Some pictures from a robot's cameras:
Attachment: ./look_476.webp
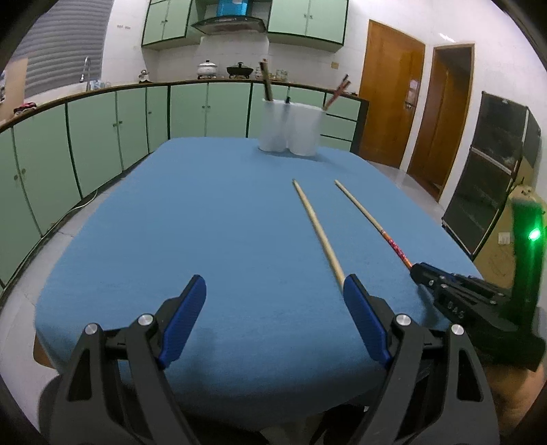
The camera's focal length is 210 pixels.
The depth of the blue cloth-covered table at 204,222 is 23.2 centimetres.
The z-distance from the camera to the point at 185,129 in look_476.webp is 205.5 centimetres.
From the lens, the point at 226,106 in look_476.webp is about 190.8 centimetres away.
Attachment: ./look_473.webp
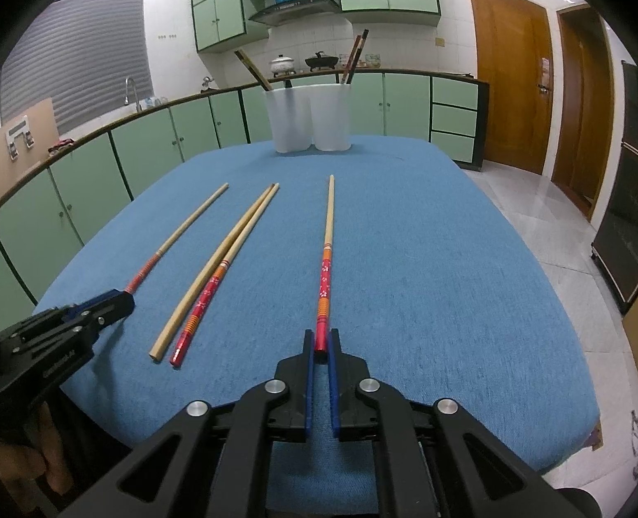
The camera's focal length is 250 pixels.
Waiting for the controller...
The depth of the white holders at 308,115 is 39.5 centimetres.
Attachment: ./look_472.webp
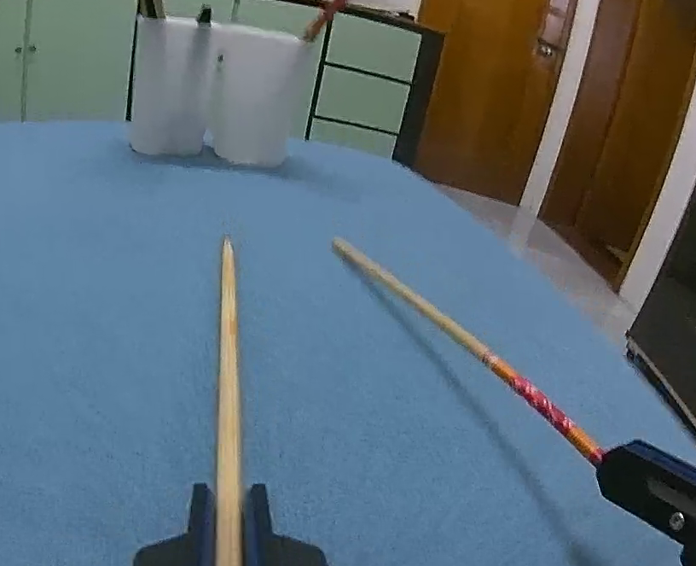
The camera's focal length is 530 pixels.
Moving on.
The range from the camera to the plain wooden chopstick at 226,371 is 17.9 centimetres.
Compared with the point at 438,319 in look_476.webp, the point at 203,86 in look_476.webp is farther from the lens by 162.1 centimetres.
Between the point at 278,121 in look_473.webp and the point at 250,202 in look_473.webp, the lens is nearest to the point at 250,202 in look_473.webp.
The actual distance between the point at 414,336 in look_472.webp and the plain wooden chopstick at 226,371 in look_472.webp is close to 11.8 centimetres.
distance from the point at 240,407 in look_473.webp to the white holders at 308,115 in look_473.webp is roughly 44.5 centimetres
